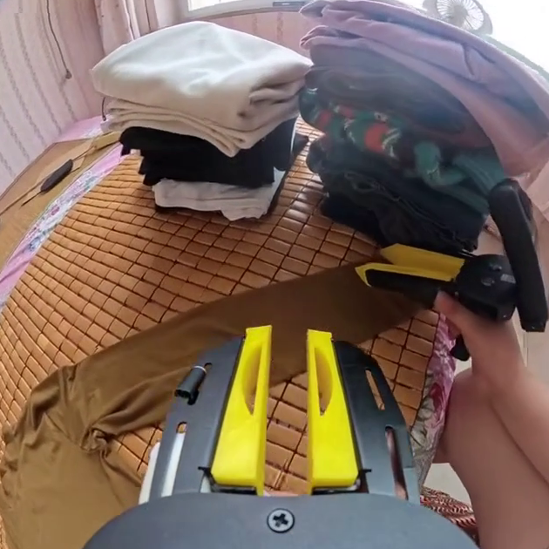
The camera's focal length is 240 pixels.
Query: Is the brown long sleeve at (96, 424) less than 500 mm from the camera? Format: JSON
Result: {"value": true}
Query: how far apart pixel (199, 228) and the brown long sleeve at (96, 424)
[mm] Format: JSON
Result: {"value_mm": 354}
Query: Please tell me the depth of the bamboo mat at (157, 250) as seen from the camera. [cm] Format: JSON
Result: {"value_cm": 41.7}
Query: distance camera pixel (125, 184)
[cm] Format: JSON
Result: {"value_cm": 56.1}
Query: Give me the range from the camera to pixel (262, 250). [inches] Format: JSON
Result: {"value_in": 15.4}
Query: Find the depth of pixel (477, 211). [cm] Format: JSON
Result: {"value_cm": 25.4}
